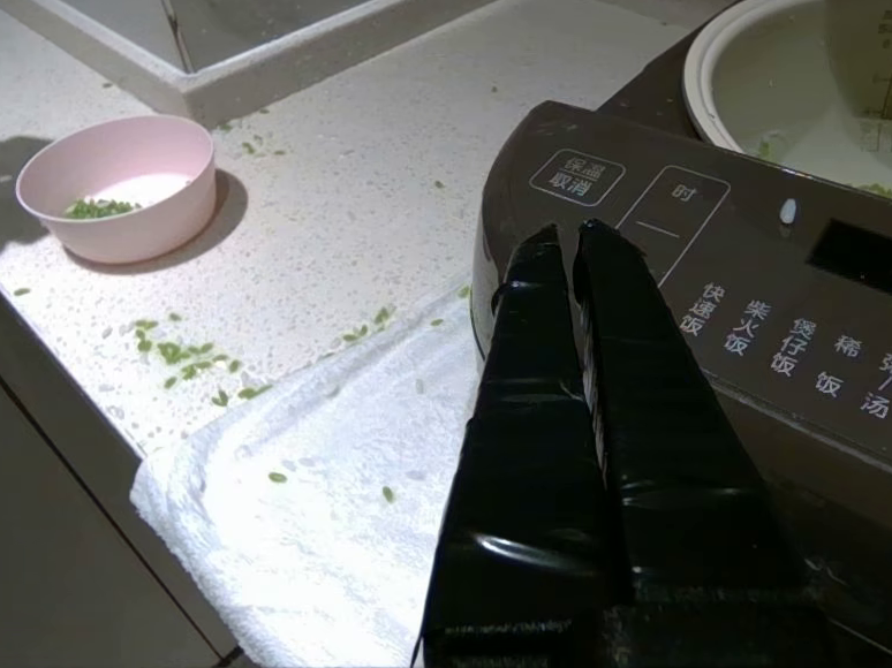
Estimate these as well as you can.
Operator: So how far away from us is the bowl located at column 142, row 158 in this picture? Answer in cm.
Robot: About 52.4 cm
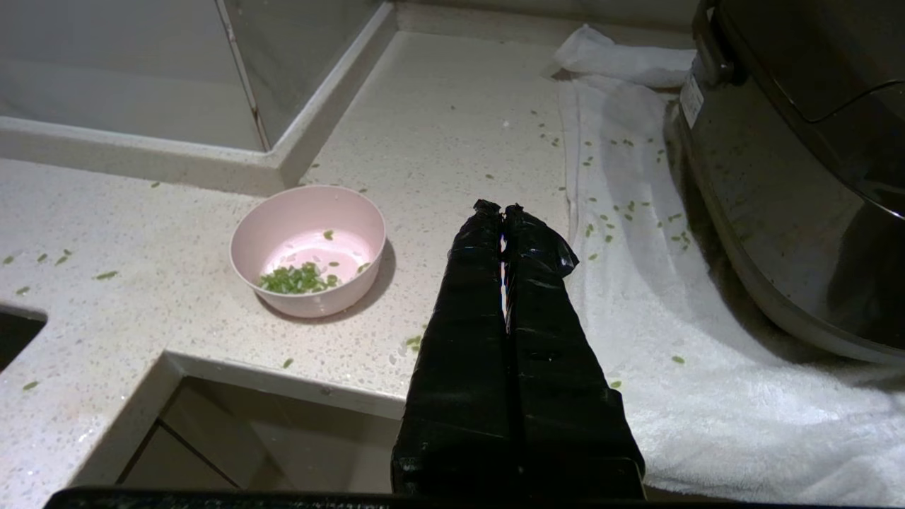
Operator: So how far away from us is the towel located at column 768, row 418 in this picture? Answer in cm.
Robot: About 31.2 cm
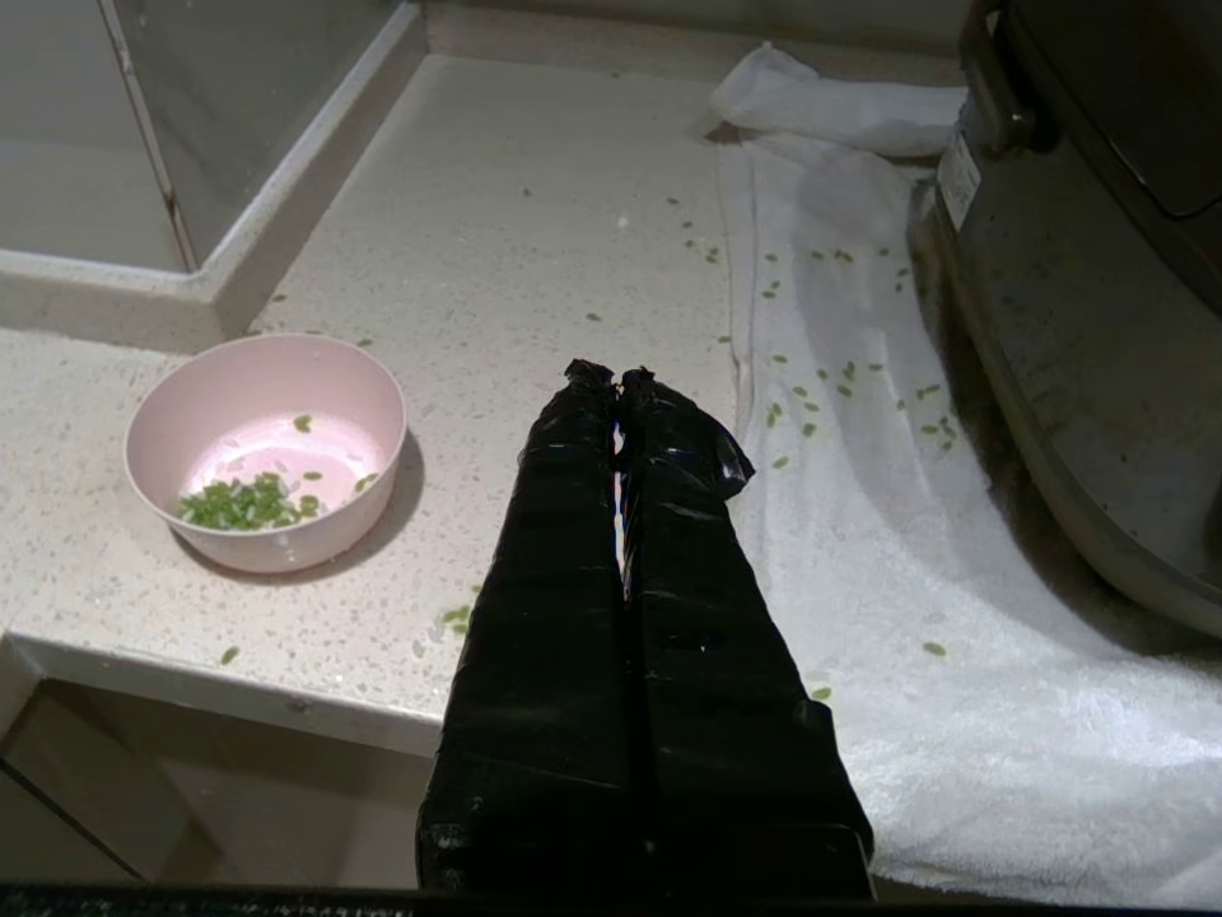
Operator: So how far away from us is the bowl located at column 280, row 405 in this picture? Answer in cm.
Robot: About 41.2 cm
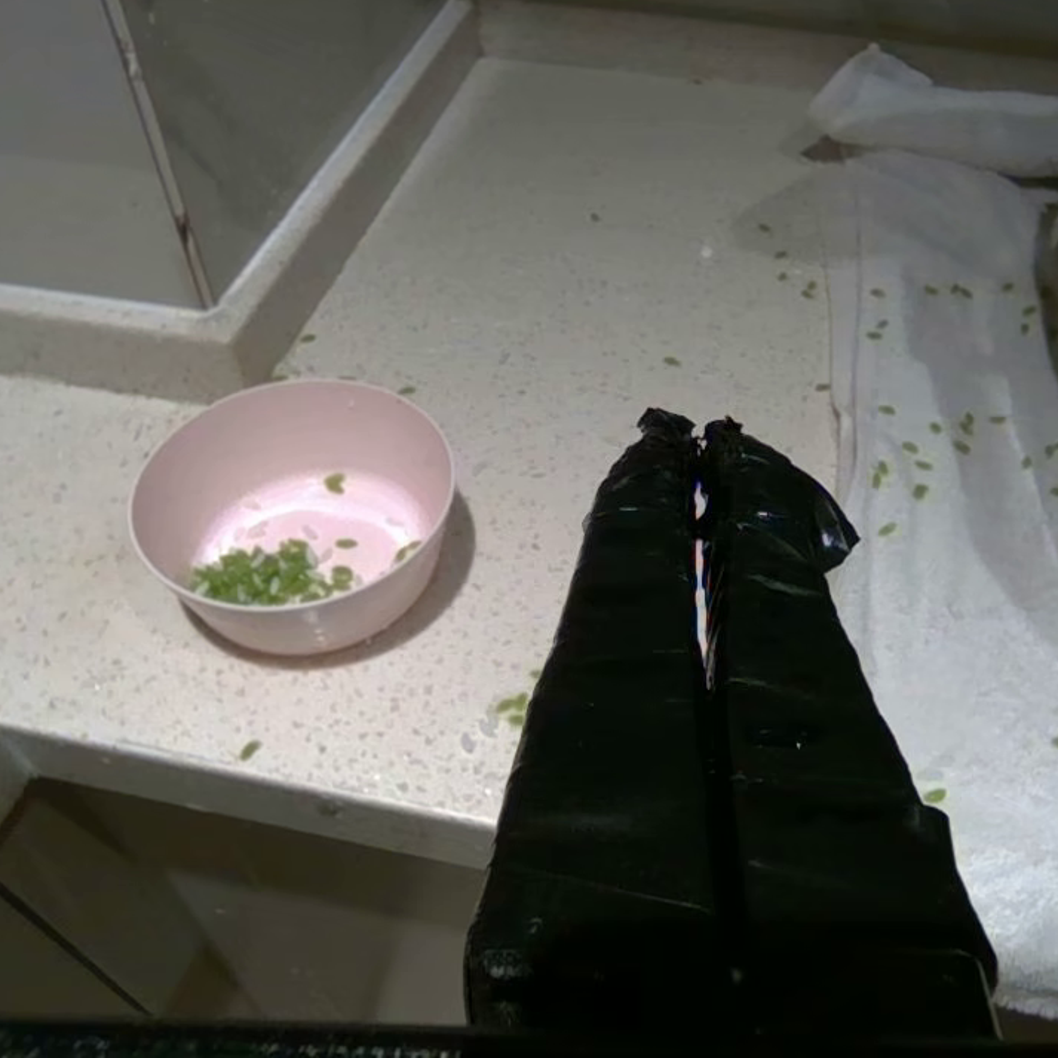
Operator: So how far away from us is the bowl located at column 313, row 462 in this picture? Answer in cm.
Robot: About 41.6 cm
